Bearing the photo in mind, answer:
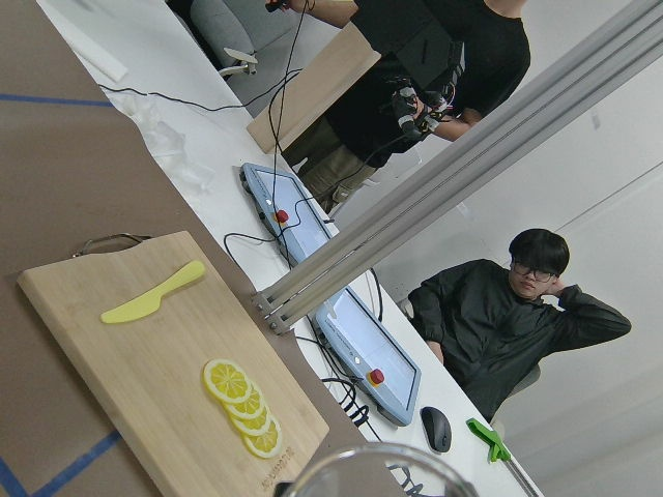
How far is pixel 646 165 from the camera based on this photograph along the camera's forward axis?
2147mm

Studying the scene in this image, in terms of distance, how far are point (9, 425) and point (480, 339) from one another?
157.6 cm

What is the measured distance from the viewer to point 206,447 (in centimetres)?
47.0

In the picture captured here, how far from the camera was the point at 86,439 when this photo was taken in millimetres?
406

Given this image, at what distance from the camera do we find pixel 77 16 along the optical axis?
1003mm

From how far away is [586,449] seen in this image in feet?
7.442

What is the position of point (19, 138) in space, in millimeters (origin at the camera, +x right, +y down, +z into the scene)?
(-359, -124, 546)

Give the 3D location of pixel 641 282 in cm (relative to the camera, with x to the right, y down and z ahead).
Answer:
(146.1, 16.7, 225.9)

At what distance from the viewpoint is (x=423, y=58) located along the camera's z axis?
1.128 meters

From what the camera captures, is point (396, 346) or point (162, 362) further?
point (396, 346)

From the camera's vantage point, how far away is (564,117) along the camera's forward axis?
0.513 m

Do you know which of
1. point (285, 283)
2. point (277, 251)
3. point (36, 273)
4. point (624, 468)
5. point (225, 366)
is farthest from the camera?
point (624, 468)

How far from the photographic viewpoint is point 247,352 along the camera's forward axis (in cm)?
59.6

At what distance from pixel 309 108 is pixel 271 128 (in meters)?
0.119

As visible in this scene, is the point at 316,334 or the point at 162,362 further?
the point at 316,334

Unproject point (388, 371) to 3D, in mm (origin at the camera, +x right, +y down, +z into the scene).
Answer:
(123, 273, 1051)

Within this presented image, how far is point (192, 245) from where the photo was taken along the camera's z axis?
0.635 m

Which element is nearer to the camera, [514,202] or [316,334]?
[316,334]

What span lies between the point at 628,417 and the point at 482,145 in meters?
2.243

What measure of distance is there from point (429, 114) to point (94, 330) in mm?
999

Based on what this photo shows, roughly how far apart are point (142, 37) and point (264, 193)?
0.502 metres

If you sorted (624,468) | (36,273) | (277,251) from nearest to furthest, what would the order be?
(36,273) < (277,251) < (624,468)

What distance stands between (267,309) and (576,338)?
1.495 metres
